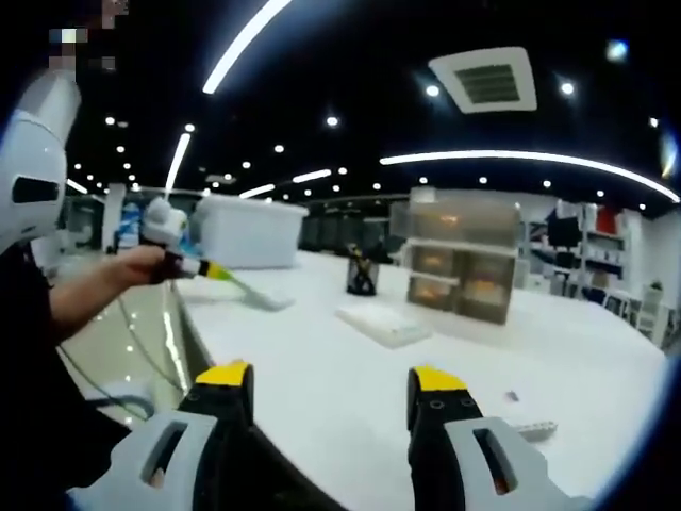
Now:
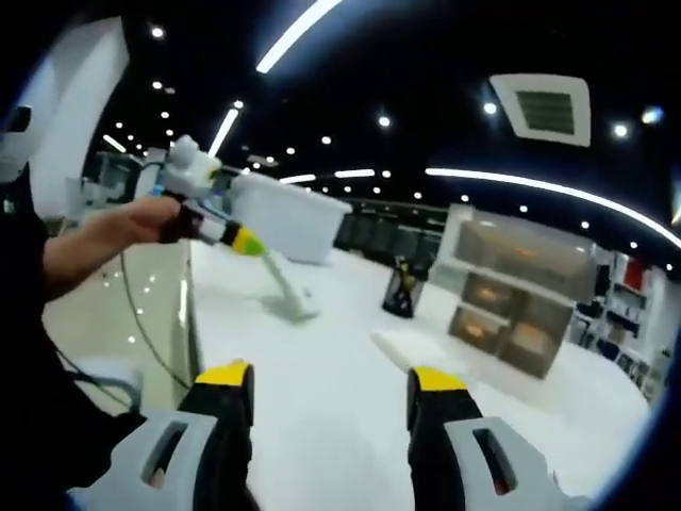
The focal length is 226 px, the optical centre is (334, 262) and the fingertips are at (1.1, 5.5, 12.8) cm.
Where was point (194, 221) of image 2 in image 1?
[176, 262]
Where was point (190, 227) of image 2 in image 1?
[174, 266]
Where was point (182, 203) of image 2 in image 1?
[165, 250]
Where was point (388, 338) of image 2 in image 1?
[352, 314]
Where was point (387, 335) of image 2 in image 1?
[351, 312]
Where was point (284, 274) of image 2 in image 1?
[254, 288]
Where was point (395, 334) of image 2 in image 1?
[358, 310]
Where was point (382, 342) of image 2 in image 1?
[347, 317]
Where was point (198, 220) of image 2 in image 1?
[179, 260]
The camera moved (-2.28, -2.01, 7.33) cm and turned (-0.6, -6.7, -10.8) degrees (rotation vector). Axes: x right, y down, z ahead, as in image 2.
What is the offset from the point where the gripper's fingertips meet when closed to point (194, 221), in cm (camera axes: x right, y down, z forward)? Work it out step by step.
Match in image 1: (176, 262)
Lens distortion: too large to triangulate
Depth ≈ 24.6 cm
Right of the camera ≈ -17.9 cm
Down from the camera ≈ -5.2 cm
Offset = (right, down, depth) - fingertips = (-17.9, -5.2, 24.6) - (1.1, 5.5, 12.8) = (-19.0, -10.7, 11.8) cm
Between the fingers? no
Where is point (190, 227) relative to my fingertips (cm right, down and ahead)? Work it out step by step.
Match in image 1: (174, 266)
Lens distortion: too large to triangulate
Depth ≈ 24.8 cm
Right of the camera ≈ -18.5 cm
Down from the camera ≈ -4.6 cm
Offset = (right, down, depth) - fingertips = (-18.5, -4.6, 24.8) - (1.1, 5.5, 12.8) = (-19.6, -10.1, 12.0) cm
Between the fingers? no
